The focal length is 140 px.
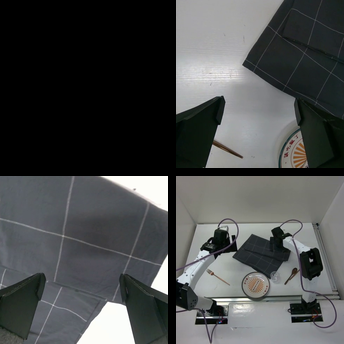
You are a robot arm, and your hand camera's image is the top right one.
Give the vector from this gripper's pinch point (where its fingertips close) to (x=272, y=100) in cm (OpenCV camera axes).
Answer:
(3.3, 2.3, 19.4)

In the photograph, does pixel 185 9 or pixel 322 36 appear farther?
pixel 322 36

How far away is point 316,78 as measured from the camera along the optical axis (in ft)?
1.118

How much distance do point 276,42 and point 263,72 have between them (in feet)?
0.260

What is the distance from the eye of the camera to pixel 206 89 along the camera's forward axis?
0.328m

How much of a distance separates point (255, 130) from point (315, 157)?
10.42 inches

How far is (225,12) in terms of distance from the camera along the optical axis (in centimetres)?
31.9

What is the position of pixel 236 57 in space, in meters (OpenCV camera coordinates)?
(-0.056, -0.062, 0.329)

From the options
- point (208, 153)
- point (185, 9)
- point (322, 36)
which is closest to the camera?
point (208, 153)

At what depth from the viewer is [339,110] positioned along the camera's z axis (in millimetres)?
349

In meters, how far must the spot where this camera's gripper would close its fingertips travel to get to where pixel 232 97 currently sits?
0.196

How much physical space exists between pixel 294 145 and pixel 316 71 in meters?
0.199

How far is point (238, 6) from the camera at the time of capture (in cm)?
32.1

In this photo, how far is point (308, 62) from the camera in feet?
1.111

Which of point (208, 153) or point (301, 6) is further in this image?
point (301, 6)

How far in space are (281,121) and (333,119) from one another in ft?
0.902

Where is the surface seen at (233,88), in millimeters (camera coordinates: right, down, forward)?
(-63, 11, 333)

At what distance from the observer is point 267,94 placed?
0.342 metres

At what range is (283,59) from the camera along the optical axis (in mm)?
335

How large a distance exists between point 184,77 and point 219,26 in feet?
0.464

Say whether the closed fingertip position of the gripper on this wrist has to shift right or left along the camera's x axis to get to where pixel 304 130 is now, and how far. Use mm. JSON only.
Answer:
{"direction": "right", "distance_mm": 41}

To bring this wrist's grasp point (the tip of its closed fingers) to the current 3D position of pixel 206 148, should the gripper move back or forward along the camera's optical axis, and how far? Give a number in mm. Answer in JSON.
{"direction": "back", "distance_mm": 34}

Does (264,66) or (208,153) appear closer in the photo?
(208,153)

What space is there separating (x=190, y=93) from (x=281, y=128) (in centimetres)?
23.8

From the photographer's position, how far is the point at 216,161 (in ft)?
1.119

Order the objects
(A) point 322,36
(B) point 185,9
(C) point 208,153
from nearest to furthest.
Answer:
(C) point 208,153 < (B) point 185,9 < (A) point 322,36

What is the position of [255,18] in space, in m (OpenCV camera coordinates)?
(-0.010, -0.155, 0.327)
